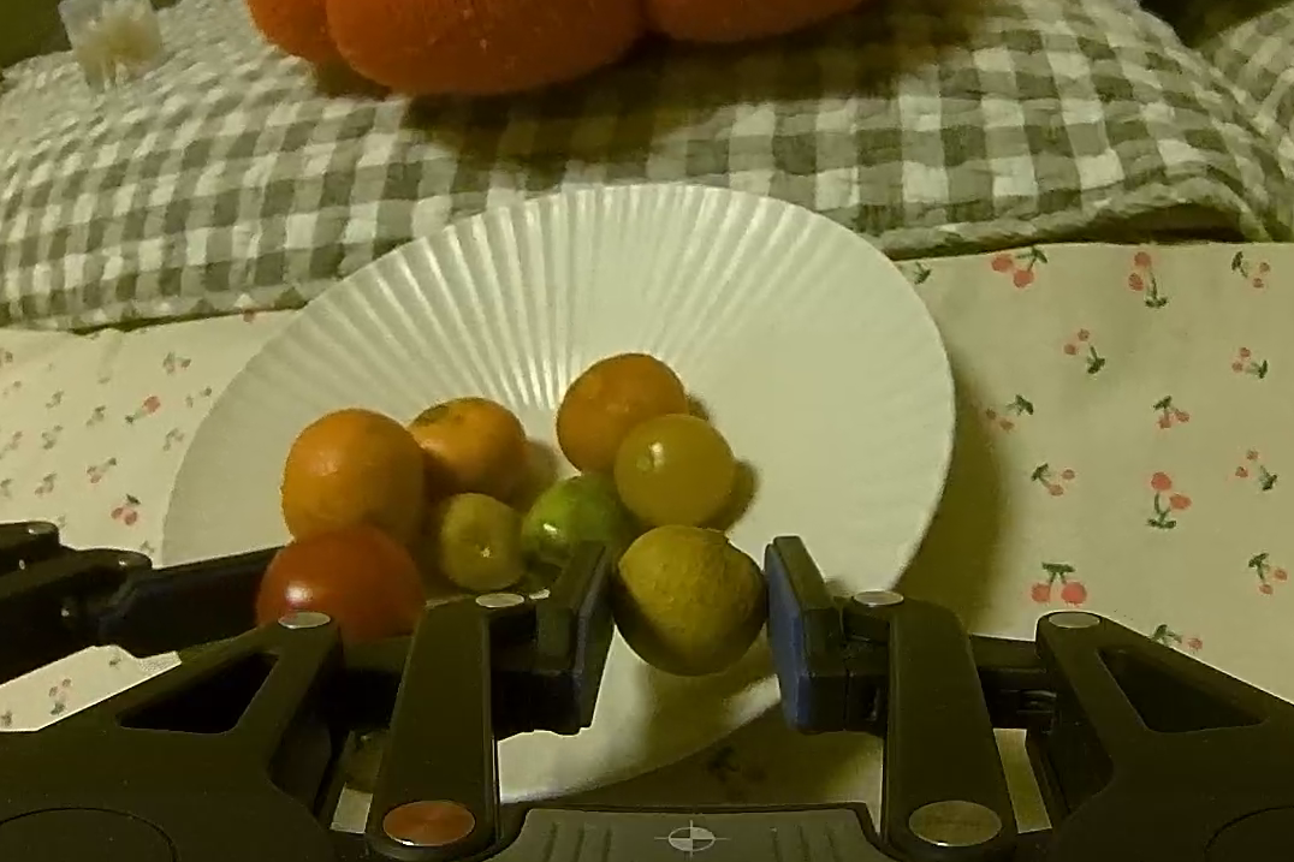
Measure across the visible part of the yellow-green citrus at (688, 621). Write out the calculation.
Physical span ≈ 2.3 cm
Opposite edges: (688, 528), (688, 677)
Apparent span = 677 - 528 = 149 px
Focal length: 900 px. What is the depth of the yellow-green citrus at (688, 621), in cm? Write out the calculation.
Distance from the camera = focal length · physical span / apparent span = 900 · 2.3 / 149 = 13.9 cm
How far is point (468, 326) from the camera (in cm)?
28.7
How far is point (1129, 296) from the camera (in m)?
0.255
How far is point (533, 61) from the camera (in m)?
0.309
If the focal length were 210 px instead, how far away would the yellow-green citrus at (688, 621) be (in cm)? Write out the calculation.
Distance from the camera = focal length · physical span / apparent span = 210 · 2.3 / 149 = 3.2 cm
